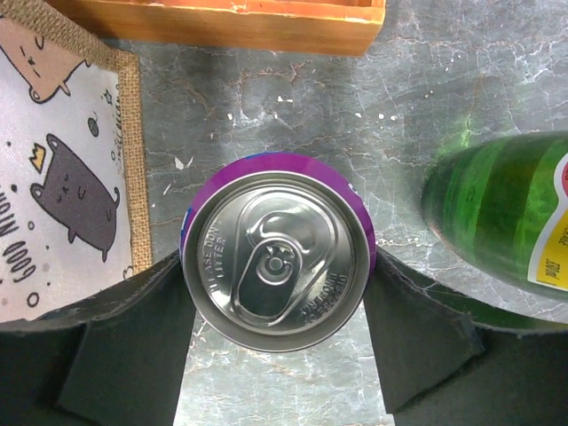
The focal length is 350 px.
What side-to-side motion aligns the claw with the green bottle at (495,195)? Round it. Say it as you would aloud.
Right by eight centimetres

Give me the fingertip distance to the purple can at (277,244). Round it. Say it as you would aloud.
Four centimetres

